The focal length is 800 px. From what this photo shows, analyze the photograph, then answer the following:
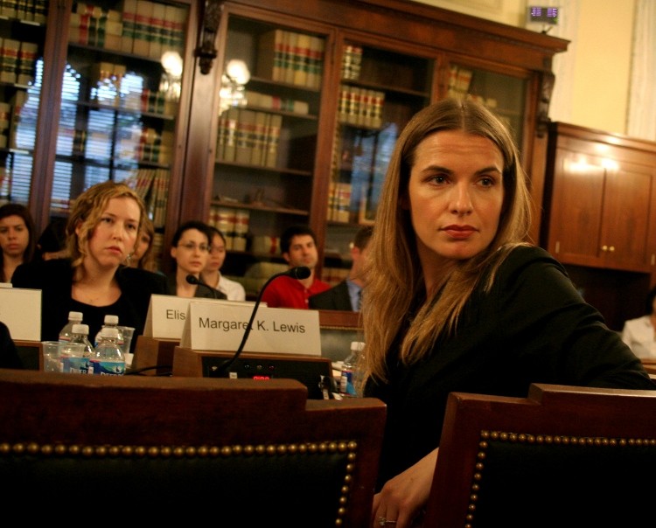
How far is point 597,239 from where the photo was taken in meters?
5.68

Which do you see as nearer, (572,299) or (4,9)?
(572,299)

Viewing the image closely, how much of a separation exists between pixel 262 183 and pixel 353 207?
1.95 feet

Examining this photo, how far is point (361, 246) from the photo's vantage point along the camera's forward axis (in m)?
4.42

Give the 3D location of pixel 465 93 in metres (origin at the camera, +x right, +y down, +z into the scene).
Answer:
(0.89, -1.10, 5.18)

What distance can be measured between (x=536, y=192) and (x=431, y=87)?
1054mm

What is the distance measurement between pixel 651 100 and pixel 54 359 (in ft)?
18.3

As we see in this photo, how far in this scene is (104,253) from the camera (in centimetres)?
284

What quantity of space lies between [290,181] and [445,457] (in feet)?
13.7

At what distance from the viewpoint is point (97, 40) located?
4.34 m

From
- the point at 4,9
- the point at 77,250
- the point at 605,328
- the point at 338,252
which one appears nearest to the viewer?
the point at 605,328

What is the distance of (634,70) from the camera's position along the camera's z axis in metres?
6.17

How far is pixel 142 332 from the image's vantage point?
9.46ft

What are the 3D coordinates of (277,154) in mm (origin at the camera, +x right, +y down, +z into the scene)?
(-305, -666, 4863)

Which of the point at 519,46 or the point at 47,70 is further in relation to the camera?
the point at 519,46

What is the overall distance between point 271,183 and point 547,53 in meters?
2.06

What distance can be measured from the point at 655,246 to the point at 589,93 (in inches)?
48.9

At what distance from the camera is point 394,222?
1441 mm

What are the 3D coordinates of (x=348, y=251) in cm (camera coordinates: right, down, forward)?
(13, -8, 502)

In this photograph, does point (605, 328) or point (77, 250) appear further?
point (77, 250)

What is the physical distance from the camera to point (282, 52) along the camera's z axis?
15.5ft

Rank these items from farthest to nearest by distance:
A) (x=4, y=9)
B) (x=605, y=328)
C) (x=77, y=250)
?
1. (x=4, y=9)
2. (x=77, y=250)
3. (x=605, y=328)

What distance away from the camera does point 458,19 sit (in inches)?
196
